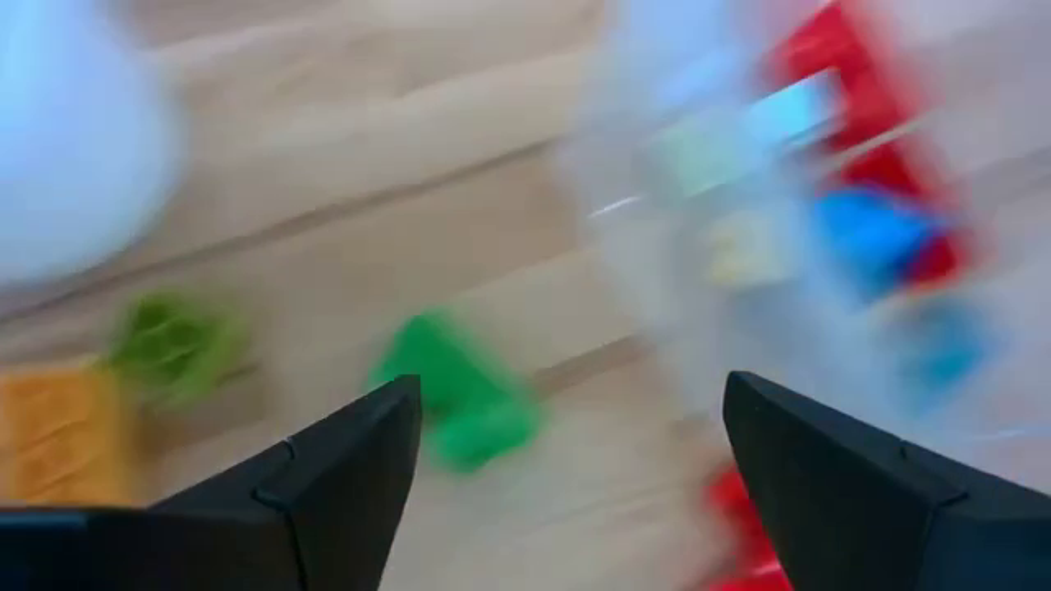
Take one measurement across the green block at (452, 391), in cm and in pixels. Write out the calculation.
Actual size ≈ 5.9 cm
Edges: (395, 334), (509, 448)
Size in the image = √((509 - 395)² + (448 - 334)²) = 161 px
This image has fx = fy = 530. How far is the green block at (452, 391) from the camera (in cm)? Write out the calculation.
Depth = focal length × actual size / size in the image = 530 × 5.9 / 161 = 19.4 cm
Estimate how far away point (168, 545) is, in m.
0.042
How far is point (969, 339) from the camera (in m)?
0.269
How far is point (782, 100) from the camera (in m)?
0.224
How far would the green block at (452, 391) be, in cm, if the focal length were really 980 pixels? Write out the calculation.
Depth = focal length × actual size / size in the image = 980 × 5.9 / 161 = 35.9 cm
